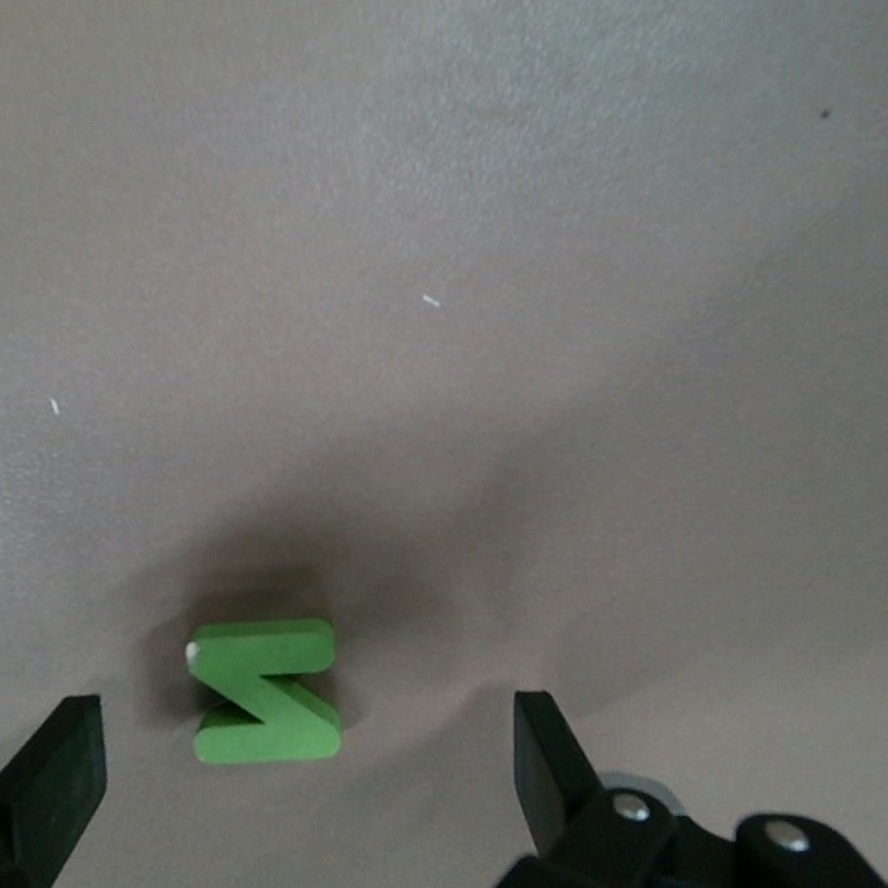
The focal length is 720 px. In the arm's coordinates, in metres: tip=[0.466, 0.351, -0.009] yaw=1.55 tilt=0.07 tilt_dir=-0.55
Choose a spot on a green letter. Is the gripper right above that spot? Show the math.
Green letter: at (263, 692)
Spot straight below the gripper: (308, 707)
Error right in the picture ≈ -0.008 m
Error up in the picture ≈ 0.011 m
Picture right, in the arm's axes = (cos(yaw), sin(yaw)) = (cos(1.55), sin(1.55)) = (0.021, 1.000)
Picture up, in the arm's axes = (-sin(yaw), cos(yaw)) = (-1.000, 0.021)
Move = error right × picture right + error up × picture up = -0.008 × (0.021, 1.000) + 0.011 × (-1.000, 0.021) = (-0.011, -0.008) m
New position = tip + move = (0.466, 0.351) + (-0.011, -0.008) = (0.455, 0.343) m
Distance to move = √((-0.011)² + (-0.008)²) = 0.014 m
Lined up (within 0.02 m)? 0.014 < 0.02, so yes
